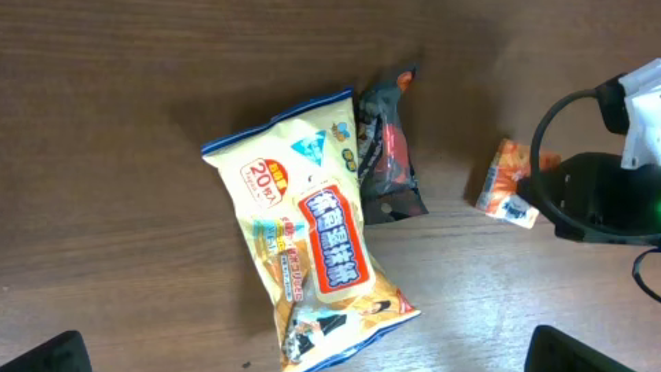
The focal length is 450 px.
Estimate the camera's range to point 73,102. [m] 0.334 m
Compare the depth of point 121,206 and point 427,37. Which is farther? Point 427,37
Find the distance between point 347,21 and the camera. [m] 0.391 m
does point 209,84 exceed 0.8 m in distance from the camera No
